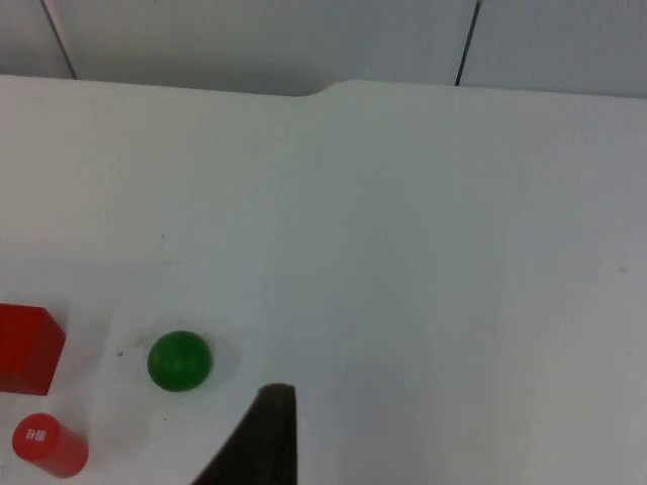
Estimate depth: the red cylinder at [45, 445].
0.378 m
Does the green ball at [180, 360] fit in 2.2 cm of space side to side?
nope
